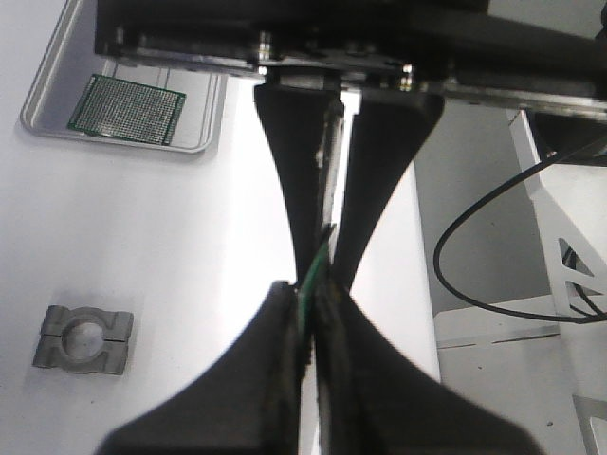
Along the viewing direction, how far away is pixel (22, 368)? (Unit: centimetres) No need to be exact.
29 centimetres
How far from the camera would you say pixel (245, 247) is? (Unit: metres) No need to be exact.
0.36 metres
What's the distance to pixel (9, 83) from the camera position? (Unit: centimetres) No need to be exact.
39 centimetres
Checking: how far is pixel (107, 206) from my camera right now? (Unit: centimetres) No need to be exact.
35 centimetres
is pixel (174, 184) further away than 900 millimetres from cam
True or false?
false
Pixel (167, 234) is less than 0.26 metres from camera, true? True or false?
false
